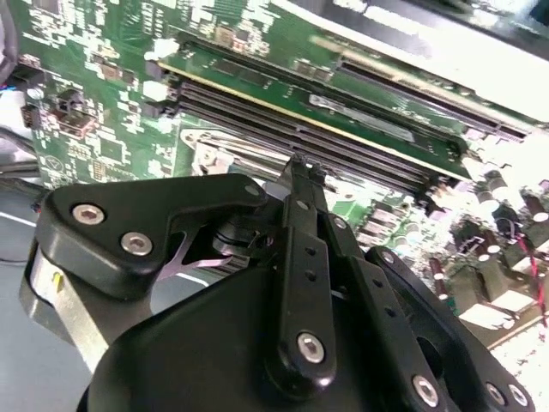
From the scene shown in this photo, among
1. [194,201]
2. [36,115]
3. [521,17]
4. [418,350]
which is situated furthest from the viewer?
[36,115]

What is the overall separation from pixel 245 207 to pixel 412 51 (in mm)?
61

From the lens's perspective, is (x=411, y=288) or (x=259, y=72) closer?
(x=411, y=288)

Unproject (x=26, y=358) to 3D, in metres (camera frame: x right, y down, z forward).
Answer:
(-0.143, 0.089, 0.195)

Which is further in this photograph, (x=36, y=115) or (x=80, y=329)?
(x=36, y=115)

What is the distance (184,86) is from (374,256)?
116mm

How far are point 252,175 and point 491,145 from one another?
0.12 m

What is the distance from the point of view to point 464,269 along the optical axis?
21.3cm

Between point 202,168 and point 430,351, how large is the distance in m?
0.14

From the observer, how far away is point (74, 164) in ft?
0.71

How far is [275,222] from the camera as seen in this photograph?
11.5cm

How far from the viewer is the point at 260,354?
65 millimetres

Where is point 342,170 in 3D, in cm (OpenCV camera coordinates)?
(3.7, -1.8, 18.2)

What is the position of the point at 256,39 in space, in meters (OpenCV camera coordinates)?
(-0.007, -0.072, 0.147)

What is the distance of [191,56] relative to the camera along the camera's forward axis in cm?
14.0

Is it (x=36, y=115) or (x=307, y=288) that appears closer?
(x=307, y=288)

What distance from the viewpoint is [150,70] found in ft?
0.48

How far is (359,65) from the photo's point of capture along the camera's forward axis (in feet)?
0.45

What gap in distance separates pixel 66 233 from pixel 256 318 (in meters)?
0.04

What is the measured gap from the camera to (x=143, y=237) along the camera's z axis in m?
0.07

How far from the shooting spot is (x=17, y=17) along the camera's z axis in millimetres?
159

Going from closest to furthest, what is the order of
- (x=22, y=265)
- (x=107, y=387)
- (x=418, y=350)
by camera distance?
(x=107, y=387), (x=418, y=350), (x=22, y=265)

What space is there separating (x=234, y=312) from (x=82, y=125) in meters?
0.16
